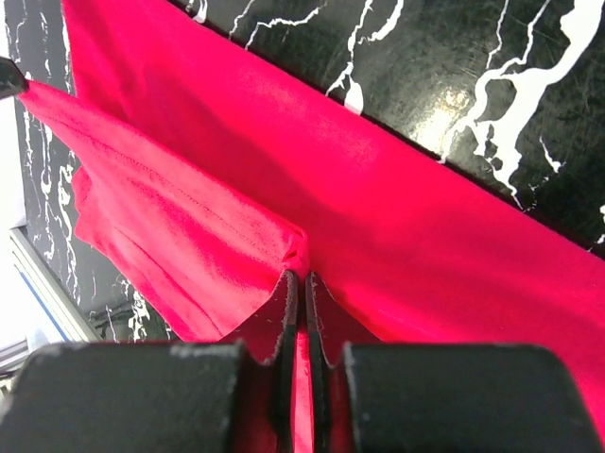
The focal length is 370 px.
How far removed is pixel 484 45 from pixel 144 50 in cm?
17.3

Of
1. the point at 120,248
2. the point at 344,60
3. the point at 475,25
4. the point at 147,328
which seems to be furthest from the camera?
the point at 147,328

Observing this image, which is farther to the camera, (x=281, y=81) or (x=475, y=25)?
(x=281, y=81)

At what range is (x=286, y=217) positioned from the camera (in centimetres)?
17.1

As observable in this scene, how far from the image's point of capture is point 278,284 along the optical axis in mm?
128

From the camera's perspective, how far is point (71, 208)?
0.356 metres

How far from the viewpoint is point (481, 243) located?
0.125 meters

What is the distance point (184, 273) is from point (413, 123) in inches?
6.18

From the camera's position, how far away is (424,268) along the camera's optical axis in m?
0.138

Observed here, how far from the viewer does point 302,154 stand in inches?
6.33

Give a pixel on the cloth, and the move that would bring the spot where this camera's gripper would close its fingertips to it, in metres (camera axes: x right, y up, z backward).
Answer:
(237,217), offset (-0.030, 0.025, -0.025)

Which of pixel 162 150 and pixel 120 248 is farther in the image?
pixel 120 248

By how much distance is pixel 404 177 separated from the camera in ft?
0.447

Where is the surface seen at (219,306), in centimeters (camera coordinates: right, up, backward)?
(-4.9, -4.3, -21.1)

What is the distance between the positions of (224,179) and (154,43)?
3.30 inches

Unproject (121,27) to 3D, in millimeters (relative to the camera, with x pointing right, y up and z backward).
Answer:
(-105, 115, -207)

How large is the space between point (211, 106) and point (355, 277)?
4.35 inches

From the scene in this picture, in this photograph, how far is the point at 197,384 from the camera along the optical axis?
3.2 cm
